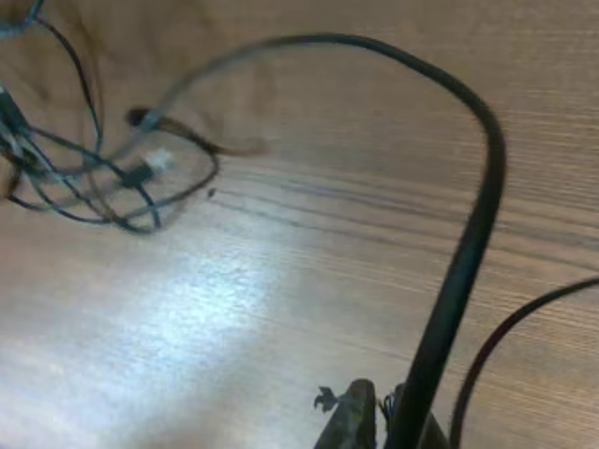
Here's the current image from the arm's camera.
Prompt: Compute the depth of pixel column 143, row 87 in camera coordinates. Don't use digits.
Response: Thirty-eight centimetres.

Prompt: Can you tell if pixel column 112, row 151 is closer to the camera than pixel column 447, row 59? Return a boolean.
Response: False

Prompt: delta depth pixel column 320, row 416 vs pixel column 569, row 256? Don't use digits.
Response: Thirteen centimetres.

Prompt: Please estimate how far pixel column 159, row 267 lies from pixel column 447, row 59. Don't use digits.
Response: Twenty-six centimetres.

Prompt: Between pixel column 143, row 87 and pixel column 569, row 256, how far is it? Don't use digits.
Response: Twenty-eight centimetres.

Prompt: depth of pixel column 159, row 267
Don't use digits.
Response: Forty-three centimetres.

Prompt: How far off is pixel column 436, row 34 from whoever took this picture? Don't use digits.
Response: Twenty-six centimetres.

